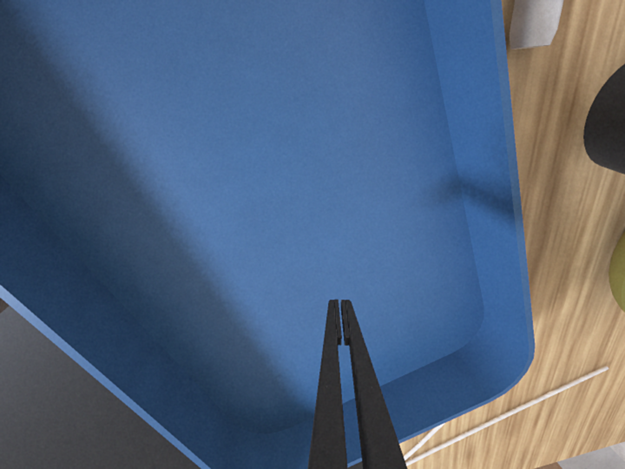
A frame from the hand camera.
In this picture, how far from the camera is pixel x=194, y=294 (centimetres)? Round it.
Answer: Looks like 17 cm.
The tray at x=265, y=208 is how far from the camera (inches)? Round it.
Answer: Close to 6 in.
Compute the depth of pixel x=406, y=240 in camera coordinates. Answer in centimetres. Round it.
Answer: It's 18 cm away.
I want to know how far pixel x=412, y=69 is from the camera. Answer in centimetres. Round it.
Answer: It's 14 cm away.
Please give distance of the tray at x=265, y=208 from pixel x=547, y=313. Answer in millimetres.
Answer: Roughly 232 mm in a straight line.
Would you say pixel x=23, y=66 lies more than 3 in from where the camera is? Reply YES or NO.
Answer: YES
